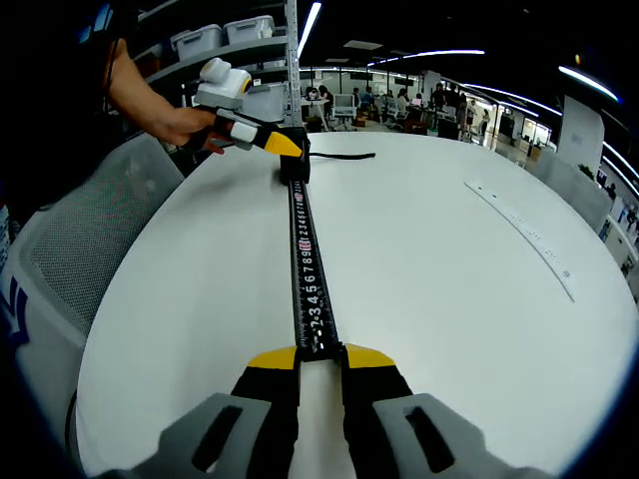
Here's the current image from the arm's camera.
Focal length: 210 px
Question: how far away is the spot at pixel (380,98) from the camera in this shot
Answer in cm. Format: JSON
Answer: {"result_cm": 451.9}

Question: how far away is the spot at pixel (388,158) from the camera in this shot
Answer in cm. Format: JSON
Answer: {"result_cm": 41.0}

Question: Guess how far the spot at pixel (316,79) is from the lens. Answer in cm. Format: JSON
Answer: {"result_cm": 462.7}

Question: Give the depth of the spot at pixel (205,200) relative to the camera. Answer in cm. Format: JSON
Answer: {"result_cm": 29.8}

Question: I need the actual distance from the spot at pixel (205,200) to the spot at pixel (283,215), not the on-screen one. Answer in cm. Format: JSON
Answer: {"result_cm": 15.6}

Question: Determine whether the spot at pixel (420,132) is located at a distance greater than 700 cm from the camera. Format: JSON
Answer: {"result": false}

